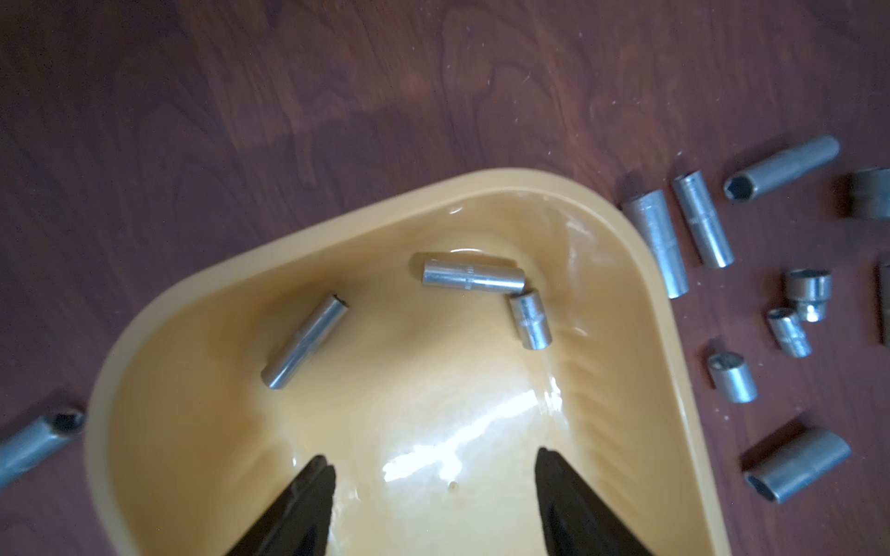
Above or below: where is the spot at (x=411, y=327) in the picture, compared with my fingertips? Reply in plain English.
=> In the picture, the spot at (x=411, y=327) is above the fingertips.
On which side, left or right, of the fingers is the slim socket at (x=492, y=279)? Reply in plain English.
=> That's right.
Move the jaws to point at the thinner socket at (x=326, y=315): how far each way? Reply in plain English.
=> Just 0.049 m to the left and 0.015 m up.
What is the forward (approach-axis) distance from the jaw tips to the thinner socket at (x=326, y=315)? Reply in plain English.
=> Roughly 0.054 m.
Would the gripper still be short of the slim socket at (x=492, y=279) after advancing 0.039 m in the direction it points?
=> Yes
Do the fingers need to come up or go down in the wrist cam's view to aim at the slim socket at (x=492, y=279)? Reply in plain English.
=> Camera frame says up.
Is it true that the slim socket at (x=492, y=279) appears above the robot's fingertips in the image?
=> Yes.
